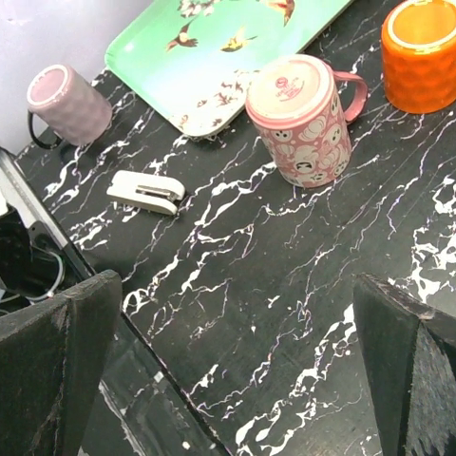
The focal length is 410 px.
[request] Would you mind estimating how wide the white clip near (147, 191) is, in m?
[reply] 0.04
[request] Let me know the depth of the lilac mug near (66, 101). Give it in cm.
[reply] 57
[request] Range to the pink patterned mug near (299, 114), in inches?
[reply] 14
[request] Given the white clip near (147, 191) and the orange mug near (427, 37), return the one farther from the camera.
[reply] white clip
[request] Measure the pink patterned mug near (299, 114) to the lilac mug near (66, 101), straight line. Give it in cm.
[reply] 37
